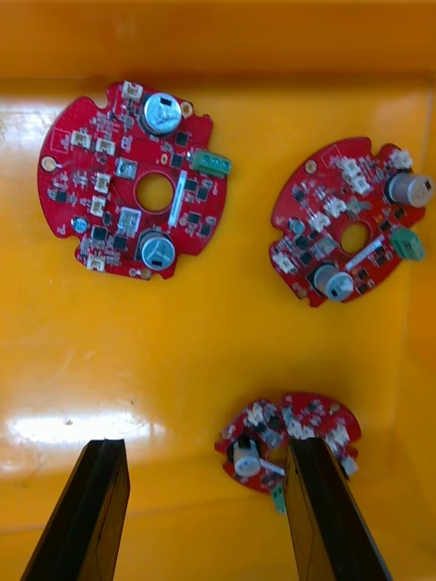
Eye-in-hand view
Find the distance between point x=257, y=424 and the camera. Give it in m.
approx. 0.217 meters
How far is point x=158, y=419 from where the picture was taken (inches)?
approx. 8.8 inches
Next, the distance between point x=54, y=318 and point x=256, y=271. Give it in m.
approx. 0.116 meters
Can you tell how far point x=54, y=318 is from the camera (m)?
approx. 0.196 meters
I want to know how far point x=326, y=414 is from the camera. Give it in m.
approx. 0.222 meters
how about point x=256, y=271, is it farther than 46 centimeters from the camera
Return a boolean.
false
